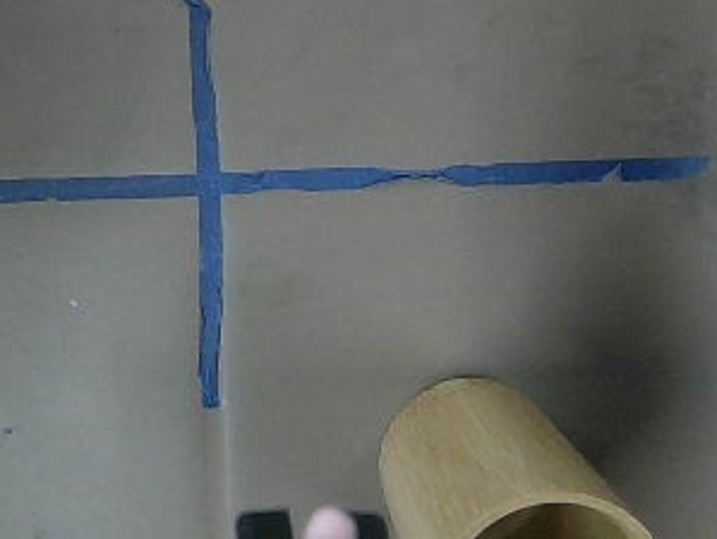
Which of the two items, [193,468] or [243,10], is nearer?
[243,10]

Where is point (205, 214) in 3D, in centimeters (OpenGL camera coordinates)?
(-6.8, 2.4, -48.4)

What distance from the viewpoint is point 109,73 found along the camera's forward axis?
46.7 centimetres

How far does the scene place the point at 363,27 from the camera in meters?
0.476

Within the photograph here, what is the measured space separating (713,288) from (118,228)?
26.6 cm

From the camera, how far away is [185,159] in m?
0.478

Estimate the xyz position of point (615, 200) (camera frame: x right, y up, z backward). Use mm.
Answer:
(112, 31, -503)

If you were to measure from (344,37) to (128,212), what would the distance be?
12.2 cm

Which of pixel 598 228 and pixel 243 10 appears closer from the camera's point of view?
pixel 243 10

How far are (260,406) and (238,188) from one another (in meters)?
0.100

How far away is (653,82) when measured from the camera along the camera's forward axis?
0.495 meters

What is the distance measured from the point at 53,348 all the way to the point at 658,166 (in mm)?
279

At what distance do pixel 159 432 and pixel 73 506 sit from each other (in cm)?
5.3

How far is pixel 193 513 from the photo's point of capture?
1.678 feet

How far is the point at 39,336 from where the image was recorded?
1.597 ft

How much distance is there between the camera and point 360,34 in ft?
1.562

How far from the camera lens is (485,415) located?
46.3cm

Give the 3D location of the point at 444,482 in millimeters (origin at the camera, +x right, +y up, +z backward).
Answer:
(31, -79, -427)

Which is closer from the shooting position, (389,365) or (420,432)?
(420,432)

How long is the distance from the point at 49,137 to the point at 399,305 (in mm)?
172

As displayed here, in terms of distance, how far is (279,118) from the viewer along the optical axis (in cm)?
48.0
